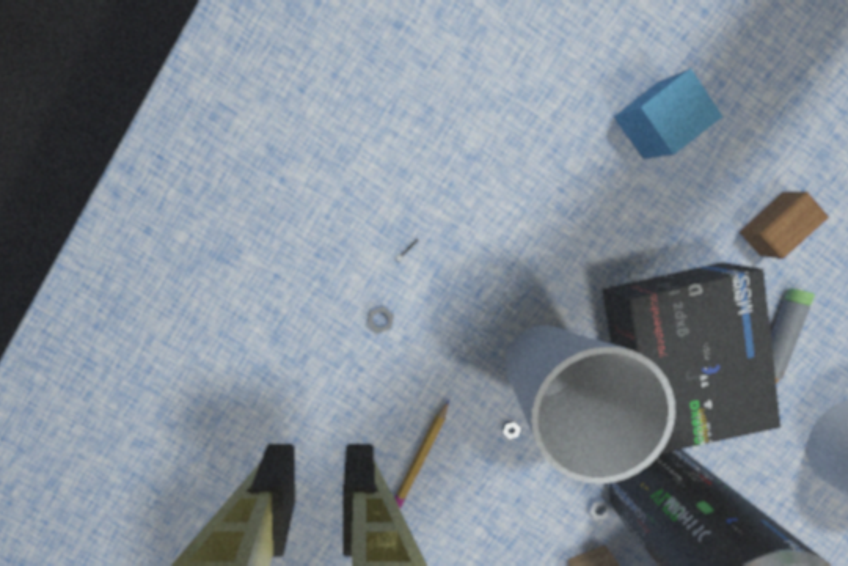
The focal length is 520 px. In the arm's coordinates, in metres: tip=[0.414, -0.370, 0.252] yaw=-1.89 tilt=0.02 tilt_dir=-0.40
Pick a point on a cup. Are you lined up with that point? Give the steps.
Cup: pixel (589, 403)
Spot straight below the gripper: (348, 297)
Error right in the image ≈ 0.153 m
Error up in the image ≈ -0.062 m
Image right, in the arm's axes = (cos(yaw), sin(yaw)) = (cos(-1.89), sin(-1.89)) = (-0.314, -0.949)
Image up, in the arm's axes = (-sin(yaw), cos(yaw)) = (0.949, -0.314)
Move = error right · image right + error up · image up = 0.153 · (-0.314, -0.949) + (-0.062) · (0.949, -0.314) = (-0.107, -0.126) m
Target = tip + move = (0.414, -0.370) + (-0.107, -0.126) = (0.307, -0.496) m
Distance to move = √((-0.107)² + (-0.126)²) = 0.165 m
Lined up (within 0.02 m)? 0.165 ≥ 0.02, so no
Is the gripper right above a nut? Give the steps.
Nut: pixel (380, 326)
Spot straight below the gripper: (348, 297)
Error right in the image ≈ 0.022 m
Error up in the image ≈ -0.019 m
Image right, in the arm's axes = (cos(yaw), sin(yaw)) = (cos(-1.89), sin(-1.89)) = (-0.314, -0.949)
Image up, in the arm's axes = (-sin(yaw), cos(yaw)) = (0.949, -0.314)
Move = error right · image right + error up · image up = 0.022 · (-0.314, -0.949) + (-0.019) · (0.949, -0.314) = (-0.025, -0.015) m
Target = tip + move = (0.414, -0.370) + (-0.025, -0.015) = (0.389, -0.385) m
Distance to move = √((-0.025)² + (-0.015)²) = 0.029 m
Lined up (within 0.02 m)? 0.029 ≥ 0.02, so no
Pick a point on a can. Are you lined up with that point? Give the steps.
Can: pixel (701, 519)
Spot straight below the gripper: (348, 297)
Error right in the image ≈ 0.196 m
Error up in the image ≈ -0.110 m
Image right, in the arm's axes = (cos(yaw), sin(yaw)) = (cos(-1.89), sin(-1.89)) = (-0.314, -0.949)
Image up, in the arm's axes = (-sin(yaw), cos(yaw)) = (0.949, -0.314)
Move = error right · image right + error up · image up = 0.196 · (-0.314, -0.949) + (-0.110) · (0.949, -0.314) = (-0.166, -0.151) m
Target = tip + move = (0.414, -0.370) + (-0.166, -0.151) = (0.248, -0.521) m
Distance to move = √((-0.166)² + (-0.151)²) = 0.224 m
Lined up (within 0.02 m)? 0.224 ≥ 0.02, so no
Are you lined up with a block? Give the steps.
Block: pixel (668, 115)
Spot straight below the gripper: (348, 297)
Error right in the image ≈ 0.186 m
Error up in the image ≈ 0.113 m
Image right, in the arm's axes = (cos(yaw), sin(yaw)) = (cos(-1.89), sin(-1.89)) = (-0.314, -0.949)
Image up, in the arm's axes = (-sin(yaw), cos(yaw)) = (0.949, -0.314)
Move = error right · image right + error up · image up = 0.186 · (-0.314, -0.949) + 0.113 · (0.949, -0.314) = (0.049, -0.212) m
Target = tip + move = (0.414, -0.370) + (0.049, -0.212) = (0.463, -0.582) m
Distance to move = √(0.049² + (-0.212)²) = 0.218 m
Lined up (within 0.02 m)? 0.218 ≥ 0.02, so no
